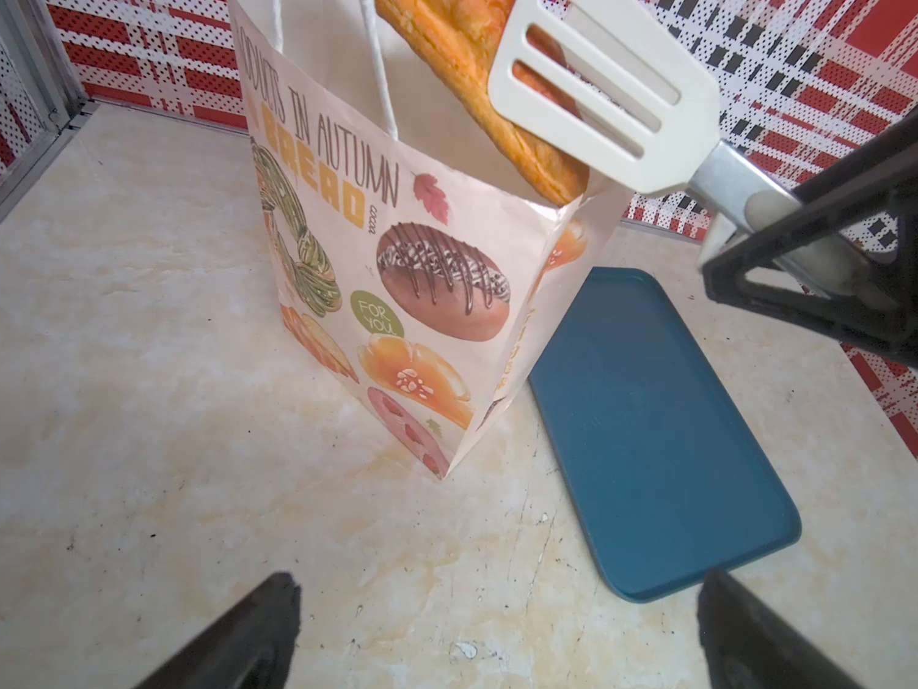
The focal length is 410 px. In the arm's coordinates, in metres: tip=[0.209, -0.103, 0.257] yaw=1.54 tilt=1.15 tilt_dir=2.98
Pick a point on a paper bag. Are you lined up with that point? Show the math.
Paper bag: at (430, 271)
Where the gripper would land if lowered straight down: (387, 675)
Error right in the picture: about -0.022 m (as if seen from straight overhead; perspective puts the point's pixel right of the landing spot)
Error up in the picture: about 0.149 m
Picture right, in the arm's axes = (cos(yaw), sin(yaw)) = (cos(1.54), sin(1.54)) = (0.031, 1.000)
Picture up, in the arm's axes = (-sin(yaw), cos(yaw)) = (-1.000, 0.031)
Move = error right * picture right + error up * picture up = -0.022 * (0.031, 1.000) + 0.149 * (-1.000, 0.031) = (-0.150, -0.017) m
New position = tip + move = (0.209, -0.103) + (-0.150, -0.017) = (0.059, -0.120) m
Distance to move = sqrt((-0.150)^2 + (-0.017)^2) = 0.151 m
Lined up (within 0.02 m)? 0.151 >= 0.02, so no
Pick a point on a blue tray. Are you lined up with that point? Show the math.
Blue tray: at (682, 500)
Where the gripper would land if lowered straight down: (387, 675)
Error right in the picture: about 0.278 m
Error up in the picture: about 0.142 m
Picture right, in the arm's axes = (cos(yaw), sin(yaw)) = (cos(1.54), sin(1.54)) = (0.031, 1.000)
Picture up, in the arm's axes = (-sin(yaw), cos(yaw)) = (-1.000, 0.031)
Move = error right * picture right + error up * picture up = 0.278 * (0.031, 1.000) + 0.142 * (-1.000, 0.031) = (-0.133, 0.282) m
New position = tip + move = (0.209, -0.103) + (-0.133, 0.282) = (0.076, 0.179) m
Distance to move = sqrt((-0.133)^2 + 0.282^2) = 0.312 m
Lined up (within 0.02 m)? 0.312 >= 0.02, so no
